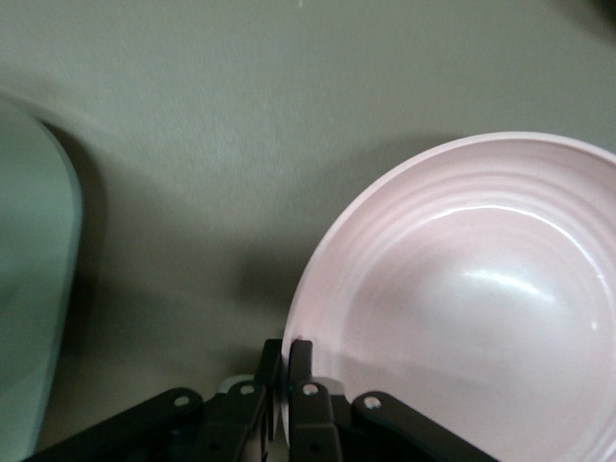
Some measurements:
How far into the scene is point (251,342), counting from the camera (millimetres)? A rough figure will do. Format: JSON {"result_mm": 180}
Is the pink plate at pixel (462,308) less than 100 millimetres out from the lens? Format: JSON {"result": false}
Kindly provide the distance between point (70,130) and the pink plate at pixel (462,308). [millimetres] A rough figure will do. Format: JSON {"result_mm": 198}
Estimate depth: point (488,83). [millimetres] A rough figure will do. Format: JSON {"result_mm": 174}
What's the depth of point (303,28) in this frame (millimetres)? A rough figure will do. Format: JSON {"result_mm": 171}
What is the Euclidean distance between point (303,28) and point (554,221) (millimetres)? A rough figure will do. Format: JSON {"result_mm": 144}
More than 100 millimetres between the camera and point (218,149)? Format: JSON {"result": true}
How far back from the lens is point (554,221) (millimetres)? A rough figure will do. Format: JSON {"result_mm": 167}
